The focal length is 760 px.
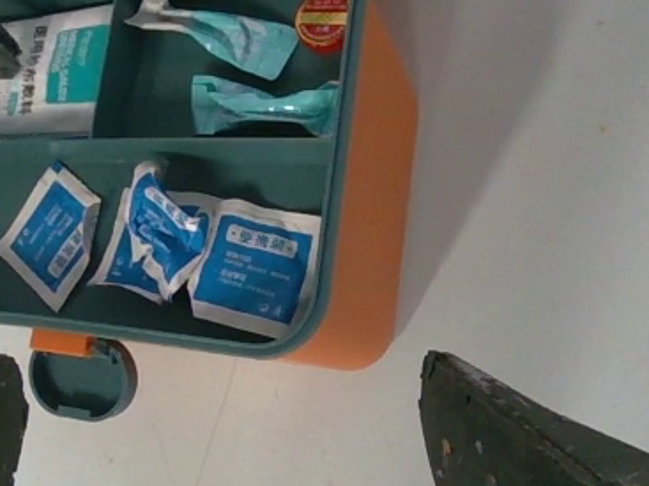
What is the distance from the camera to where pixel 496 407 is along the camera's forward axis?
0.114m

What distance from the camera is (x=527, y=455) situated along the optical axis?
0.100 metres

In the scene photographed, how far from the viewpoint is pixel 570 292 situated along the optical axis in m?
0.357

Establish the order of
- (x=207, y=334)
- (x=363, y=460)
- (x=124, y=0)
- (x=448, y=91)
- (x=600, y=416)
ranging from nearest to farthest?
(x=207, y=334), (x=124, y=0), (x=600, y=416), (x=363, y=460), (x=448, y=91)

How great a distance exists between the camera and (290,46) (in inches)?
12.05

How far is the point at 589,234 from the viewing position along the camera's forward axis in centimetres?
36.1

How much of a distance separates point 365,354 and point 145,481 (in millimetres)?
149

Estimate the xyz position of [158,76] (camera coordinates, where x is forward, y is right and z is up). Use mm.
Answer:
(324, -72, 71)

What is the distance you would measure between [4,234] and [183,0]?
0.132 meters

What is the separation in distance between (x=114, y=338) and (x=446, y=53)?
0.224 m

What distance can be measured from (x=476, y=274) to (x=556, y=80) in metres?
0.100

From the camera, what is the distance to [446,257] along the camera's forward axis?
0.378 meters

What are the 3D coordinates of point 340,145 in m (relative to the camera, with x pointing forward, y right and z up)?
(0.266, 0.005, 0.033)

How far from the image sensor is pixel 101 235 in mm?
316

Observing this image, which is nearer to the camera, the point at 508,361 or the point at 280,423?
the point at 508,361

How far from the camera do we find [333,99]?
284mm

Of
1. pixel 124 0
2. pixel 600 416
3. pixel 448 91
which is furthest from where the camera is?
pixel 448 91

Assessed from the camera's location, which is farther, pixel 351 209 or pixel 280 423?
pixel 280 423

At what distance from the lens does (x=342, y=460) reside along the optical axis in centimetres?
37.0

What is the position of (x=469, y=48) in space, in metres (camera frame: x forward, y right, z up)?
(0.398, 0.071, 0.097)

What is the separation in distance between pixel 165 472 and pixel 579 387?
8.26 inches

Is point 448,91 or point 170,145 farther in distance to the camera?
point 448,91

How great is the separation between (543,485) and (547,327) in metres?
0.271
